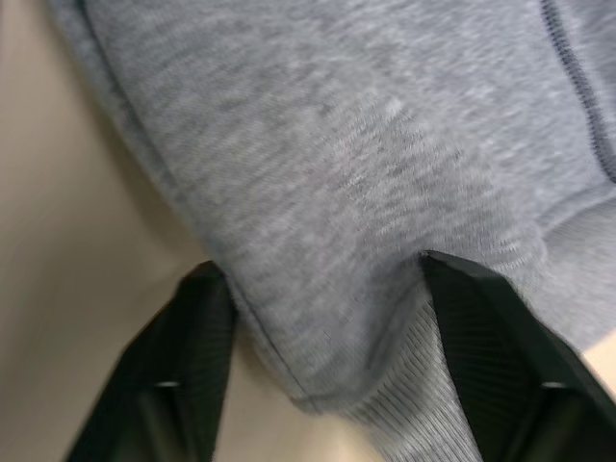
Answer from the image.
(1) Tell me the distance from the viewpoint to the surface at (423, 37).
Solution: roughly 108 millimeters
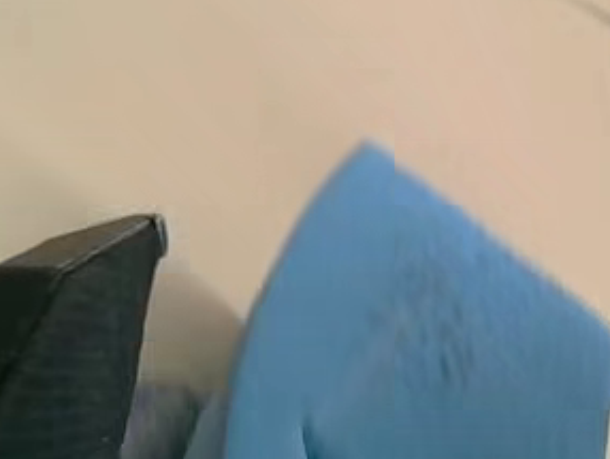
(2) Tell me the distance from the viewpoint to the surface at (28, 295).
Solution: roughly 74 millimeters
